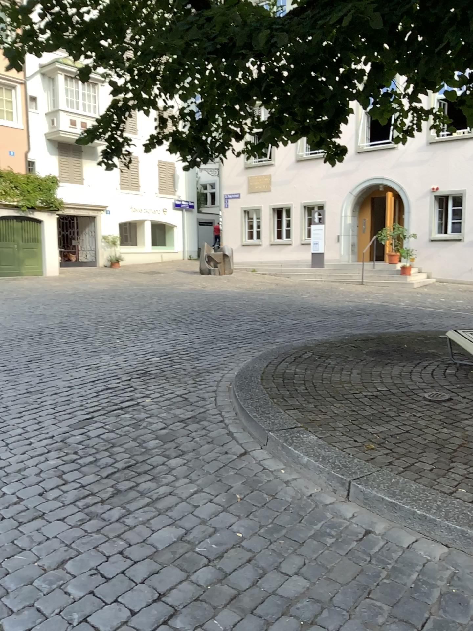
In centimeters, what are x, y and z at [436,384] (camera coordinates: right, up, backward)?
(178, -64, -470)

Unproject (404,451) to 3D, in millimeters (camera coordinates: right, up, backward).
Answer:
(1036, -855, -3258)

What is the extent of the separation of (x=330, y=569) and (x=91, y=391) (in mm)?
3104

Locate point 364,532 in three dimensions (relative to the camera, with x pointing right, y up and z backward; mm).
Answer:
(608, -1046, -2506)

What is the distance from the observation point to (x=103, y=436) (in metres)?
3.81

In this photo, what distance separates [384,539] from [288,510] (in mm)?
513

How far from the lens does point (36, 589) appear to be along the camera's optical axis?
218cm

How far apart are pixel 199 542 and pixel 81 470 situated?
1.12 metres

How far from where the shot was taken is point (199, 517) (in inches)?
106

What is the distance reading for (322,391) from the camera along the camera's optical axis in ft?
14.9

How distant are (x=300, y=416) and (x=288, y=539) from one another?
149cm

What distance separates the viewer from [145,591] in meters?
2.14

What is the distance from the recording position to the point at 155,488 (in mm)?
3010

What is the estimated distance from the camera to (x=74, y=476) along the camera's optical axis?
10.5 feet

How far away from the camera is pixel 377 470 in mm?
2961

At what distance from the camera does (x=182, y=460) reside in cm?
338
